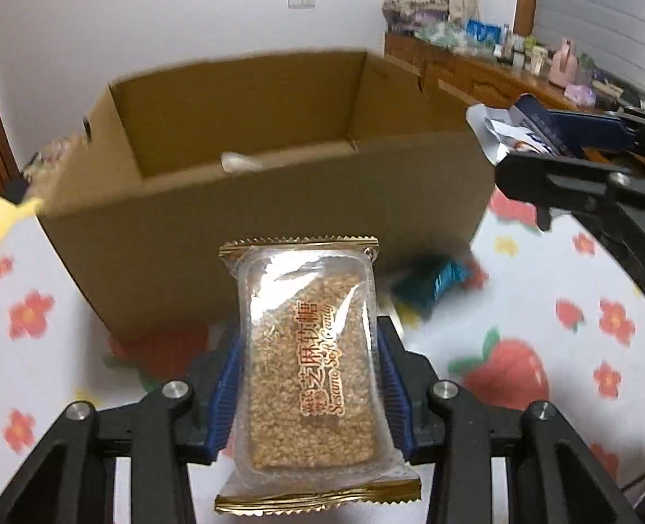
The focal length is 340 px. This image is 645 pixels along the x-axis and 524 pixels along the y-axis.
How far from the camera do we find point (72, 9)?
3.391ft

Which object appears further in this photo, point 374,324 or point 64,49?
point 64,49

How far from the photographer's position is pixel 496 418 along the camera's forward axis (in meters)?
0.07

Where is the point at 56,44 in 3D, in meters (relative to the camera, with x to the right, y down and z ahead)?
(-1.465, -1.161, 1.128)

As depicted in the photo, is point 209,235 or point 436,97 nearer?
point 209,235

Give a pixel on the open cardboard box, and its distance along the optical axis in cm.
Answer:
[260,213], 17.0 cm

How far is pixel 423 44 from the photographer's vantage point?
1578 mm

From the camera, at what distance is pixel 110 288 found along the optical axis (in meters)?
0.17

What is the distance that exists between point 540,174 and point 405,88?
0.25 m

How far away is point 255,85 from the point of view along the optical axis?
331mm

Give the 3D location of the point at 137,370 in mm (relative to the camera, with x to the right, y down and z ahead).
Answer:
(-124, 76, 198)

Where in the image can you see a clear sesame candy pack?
(313, 362)

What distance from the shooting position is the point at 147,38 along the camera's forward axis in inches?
54.13

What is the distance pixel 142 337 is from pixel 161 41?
6.260 feet

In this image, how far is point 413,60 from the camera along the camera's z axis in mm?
1708

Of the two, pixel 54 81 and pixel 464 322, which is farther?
pixel 54 81

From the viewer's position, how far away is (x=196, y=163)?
14.37 inches

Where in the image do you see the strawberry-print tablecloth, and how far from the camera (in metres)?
(536, 329), 0.233 metres

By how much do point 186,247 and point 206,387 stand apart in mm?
104

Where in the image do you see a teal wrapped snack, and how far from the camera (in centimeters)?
(431,285), 24.2 centimeters

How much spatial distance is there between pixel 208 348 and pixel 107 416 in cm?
15.2
